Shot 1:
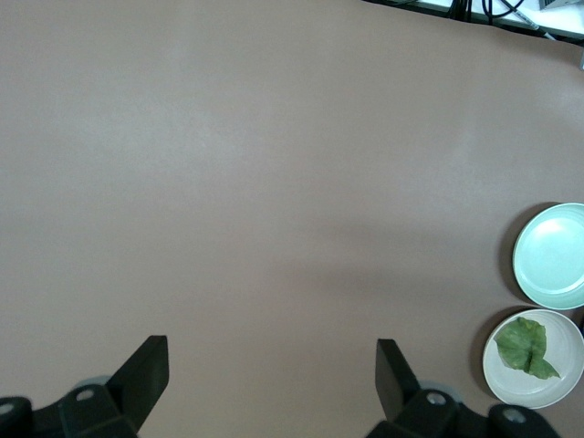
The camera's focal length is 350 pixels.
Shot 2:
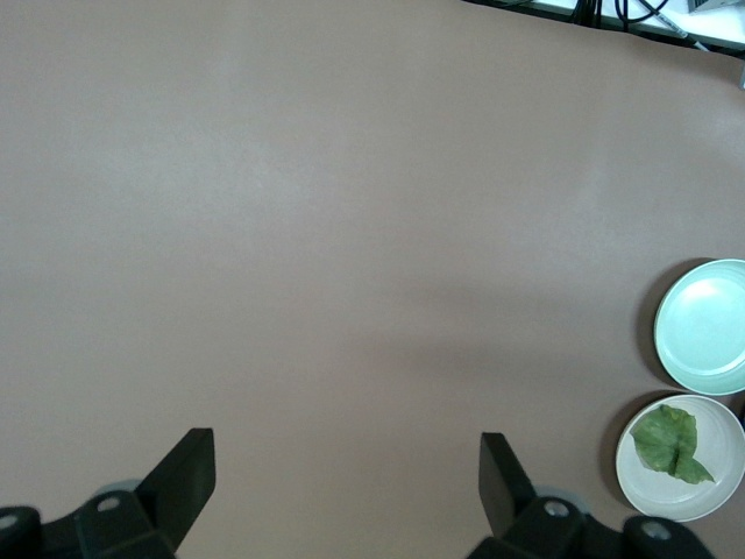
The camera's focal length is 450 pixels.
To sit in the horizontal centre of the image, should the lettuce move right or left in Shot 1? left
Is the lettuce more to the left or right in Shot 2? right
